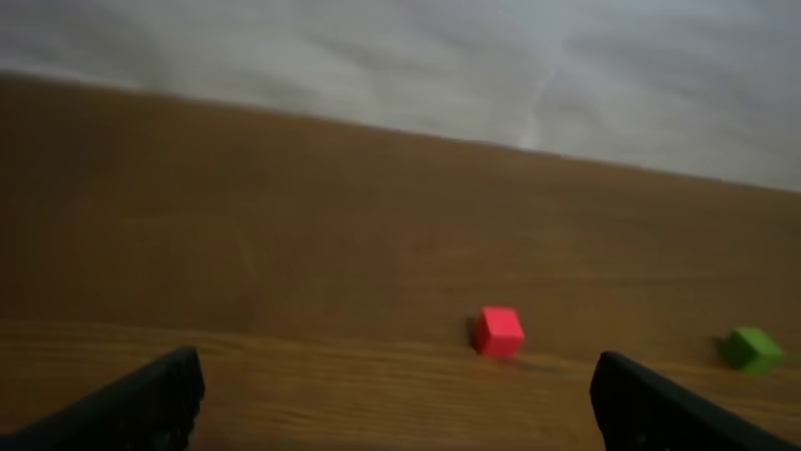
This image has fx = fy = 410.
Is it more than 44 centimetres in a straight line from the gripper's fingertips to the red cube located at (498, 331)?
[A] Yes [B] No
B
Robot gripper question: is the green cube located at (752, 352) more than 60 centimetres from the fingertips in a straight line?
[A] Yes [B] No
B
